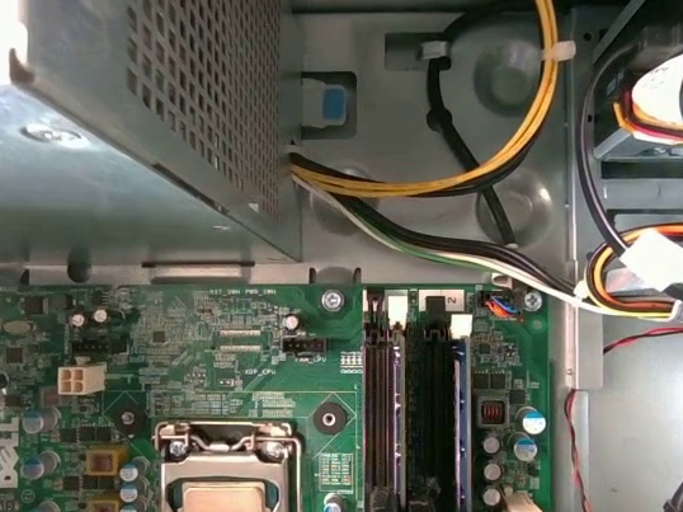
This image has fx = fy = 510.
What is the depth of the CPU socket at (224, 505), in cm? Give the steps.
Real size ≈ 5.0 cm
Edges: (162, 508), (300, 502)
Size in the image = √((300 − 162)² + (508 − 502)²) = 138 px
Depth = focal length × real size / size in the image = 510 × 5.0 / 138 = 18.5 cm
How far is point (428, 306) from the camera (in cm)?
17.2
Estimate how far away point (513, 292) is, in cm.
18.1
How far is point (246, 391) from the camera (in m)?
0.18
